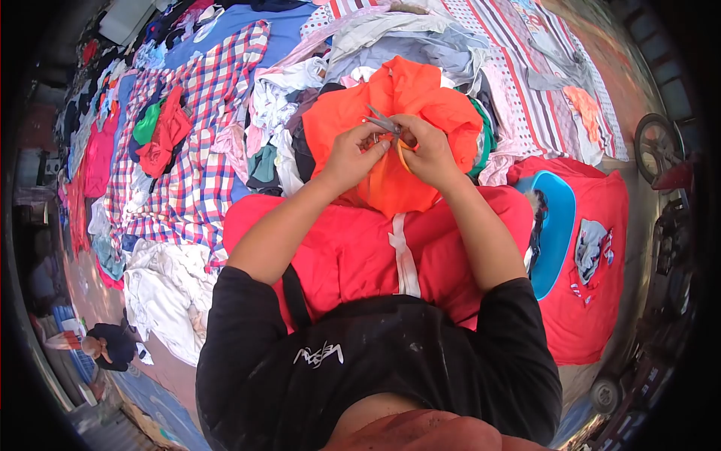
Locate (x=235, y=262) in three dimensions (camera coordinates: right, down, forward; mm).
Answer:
(-203, 82, 346)

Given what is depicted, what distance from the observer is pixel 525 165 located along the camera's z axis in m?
0.729

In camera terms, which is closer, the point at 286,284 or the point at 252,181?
the point at 286,284

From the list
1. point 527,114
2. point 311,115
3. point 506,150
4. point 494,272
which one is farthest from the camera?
point 527,114

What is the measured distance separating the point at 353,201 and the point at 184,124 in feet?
3.454

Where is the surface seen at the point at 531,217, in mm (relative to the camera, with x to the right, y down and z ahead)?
(360, 7, 375)

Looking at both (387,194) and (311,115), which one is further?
(311,115)

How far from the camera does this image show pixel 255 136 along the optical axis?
82.0cm

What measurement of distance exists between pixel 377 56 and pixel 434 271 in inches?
29.34

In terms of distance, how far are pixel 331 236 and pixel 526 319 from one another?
17.29 inches

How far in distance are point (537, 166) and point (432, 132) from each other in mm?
816

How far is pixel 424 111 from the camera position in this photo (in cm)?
49.8

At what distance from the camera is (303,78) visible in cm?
75.6

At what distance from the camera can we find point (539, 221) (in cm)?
72.1

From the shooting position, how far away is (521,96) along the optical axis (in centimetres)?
77.5

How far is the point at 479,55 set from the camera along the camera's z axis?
0.565 m

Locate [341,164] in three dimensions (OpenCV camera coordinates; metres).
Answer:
(-0.022, -0.076, 0.348)

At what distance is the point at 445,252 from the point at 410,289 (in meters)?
0.104

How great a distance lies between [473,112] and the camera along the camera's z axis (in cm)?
50.4

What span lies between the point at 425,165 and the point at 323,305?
1.070ft

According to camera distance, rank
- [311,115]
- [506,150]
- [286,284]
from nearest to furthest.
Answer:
[286,284]
[311,115]
[506,150]

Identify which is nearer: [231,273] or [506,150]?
[231,273]

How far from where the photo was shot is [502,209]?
376 mm
